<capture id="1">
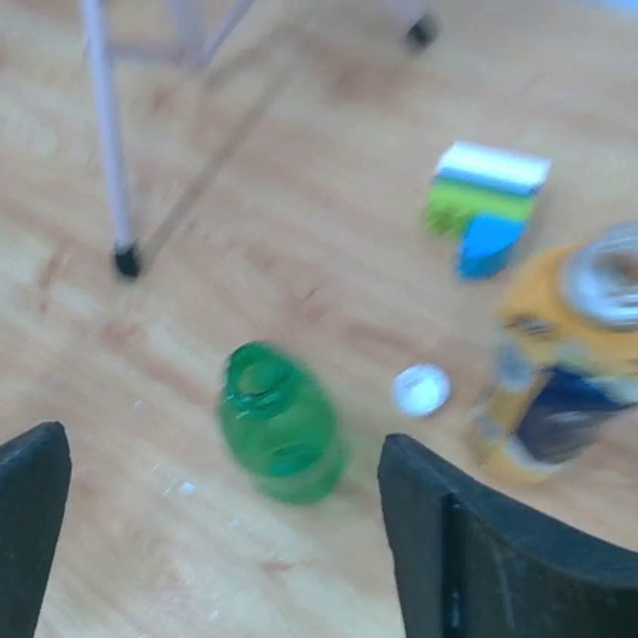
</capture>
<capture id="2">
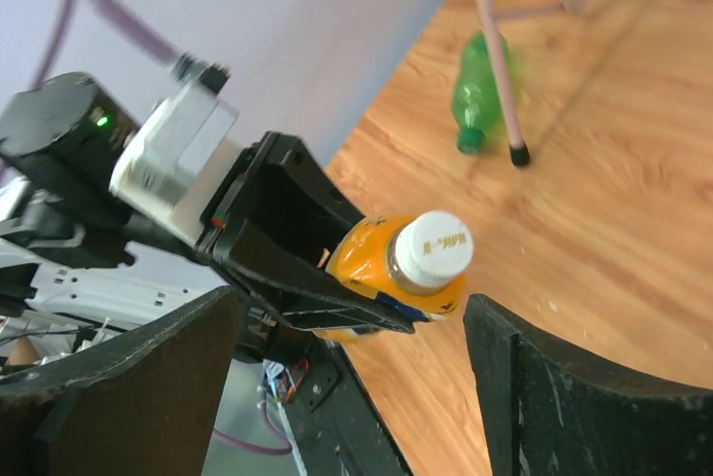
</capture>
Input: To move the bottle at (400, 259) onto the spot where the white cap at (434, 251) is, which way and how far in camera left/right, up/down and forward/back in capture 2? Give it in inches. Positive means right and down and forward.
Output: (0.5, -0.1, -0.3)
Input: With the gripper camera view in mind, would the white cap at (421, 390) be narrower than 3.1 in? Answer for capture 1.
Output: Yes
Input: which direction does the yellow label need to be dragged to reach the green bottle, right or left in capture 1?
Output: left
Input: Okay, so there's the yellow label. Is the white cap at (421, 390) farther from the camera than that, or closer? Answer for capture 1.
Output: farther
